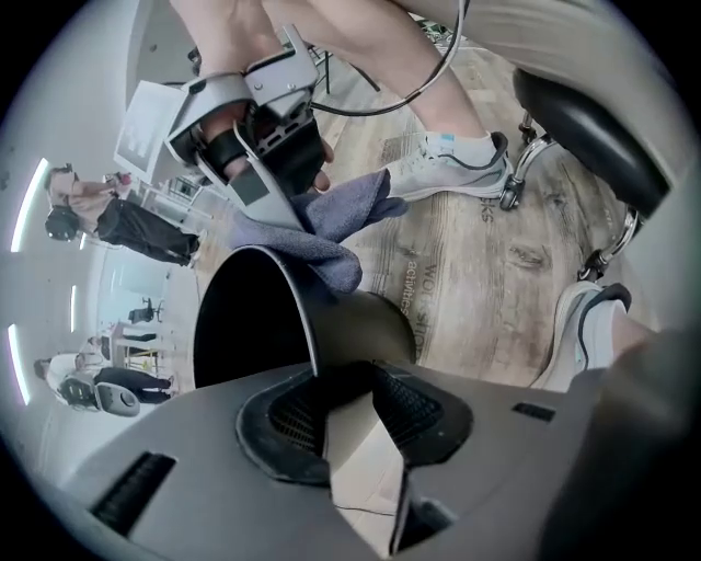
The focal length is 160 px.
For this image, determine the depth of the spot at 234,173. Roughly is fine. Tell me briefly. 87 millimetres from the camera.
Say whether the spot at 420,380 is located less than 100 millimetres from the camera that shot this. Yes.
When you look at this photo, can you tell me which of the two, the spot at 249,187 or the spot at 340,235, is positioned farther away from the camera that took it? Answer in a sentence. I'd go with the spot at 340,235.
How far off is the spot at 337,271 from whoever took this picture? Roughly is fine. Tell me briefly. 125 millimetres.
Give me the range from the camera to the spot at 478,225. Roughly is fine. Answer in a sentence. The camera is 257 millimetres from the spot at 478,225.
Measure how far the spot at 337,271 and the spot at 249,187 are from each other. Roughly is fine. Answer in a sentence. The distance is about 87 millimetres.
